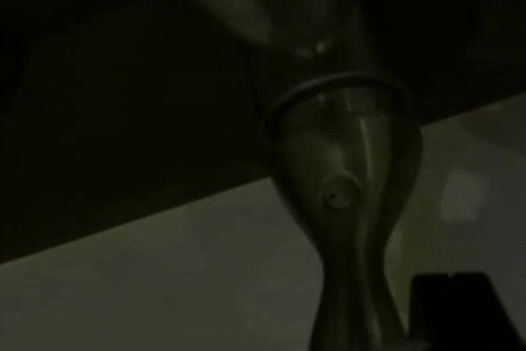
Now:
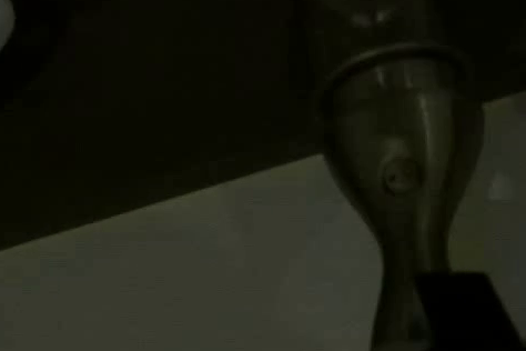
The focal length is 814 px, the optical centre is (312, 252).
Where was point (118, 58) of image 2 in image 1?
[81, 85]
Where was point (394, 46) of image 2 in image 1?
[334, 75]
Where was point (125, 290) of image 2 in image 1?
[92, 310]
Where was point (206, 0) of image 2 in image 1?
[166, 28]
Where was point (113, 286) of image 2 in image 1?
[80, 306]
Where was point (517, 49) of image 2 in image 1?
[462, 71]
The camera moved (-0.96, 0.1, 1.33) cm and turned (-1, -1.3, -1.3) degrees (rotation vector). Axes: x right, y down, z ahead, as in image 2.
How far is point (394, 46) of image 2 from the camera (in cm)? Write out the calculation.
In image 1: (334, 75)
Lens distortion: small
Corrected for the turn = (334, 75) rotated by (1, 1.3, 1.3) degrees = (357, 61)
Disparity in x = 357 - 394 = -37 px
Pixels from centre = 357 - 312 = 45 px
Depth = (focal length × move right - pixels from centre × move ahead) / disparity = (814 × (-0.96) - 45 × 1.33) / (-37) = (-781.44 - 59.85) / (-37) = -841.29 / (-37) = 22.7 cm
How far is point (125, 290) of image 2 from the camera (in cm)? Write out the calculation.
In image 1: (92, 310)
Lens distortion: small
Corrected for the turn = (92, 310) rotated by (1, 1.3, 1.3) degrees = (111, 291)
Disparity in x = 111 - 125 = -14 px
Pixels from centre = 111 - 312 = -201 px
Depth = (focal length × move right - pixels from centre × move ahead) / disparity = (814 × (-0.96) - (-201) × 1.33) / (-14) = (-781.44 - (-267.33)) / (-14) = -514.11 / (-14) = 36.7 cm
